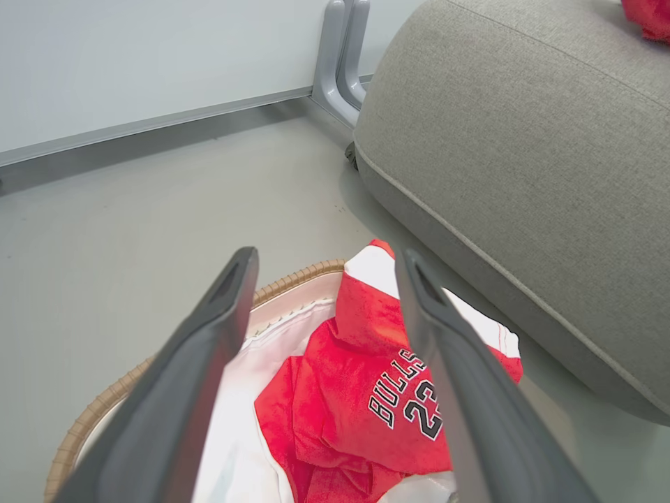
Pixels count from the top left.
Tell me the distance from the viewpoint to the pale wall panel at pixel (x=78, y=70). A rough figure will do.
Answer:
0.39 meters or so.
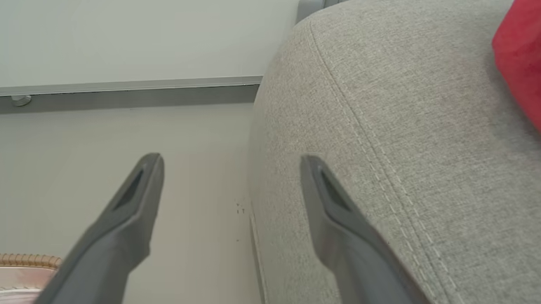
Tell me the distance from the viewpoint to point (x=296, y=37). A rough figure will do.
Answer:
0.31 meters or so.
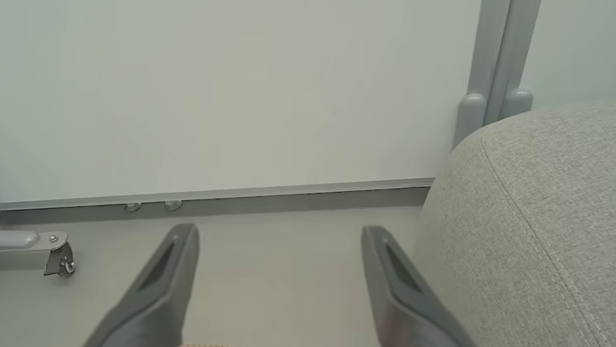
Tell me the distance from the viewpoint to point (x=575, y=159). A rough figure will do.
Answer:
0.33 meters or so.
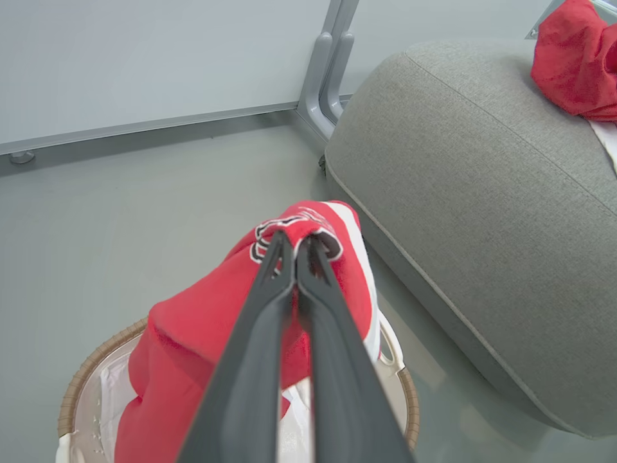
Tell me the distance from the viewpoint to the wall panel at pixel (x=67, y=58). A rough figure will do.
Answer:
0.40 meters or so.
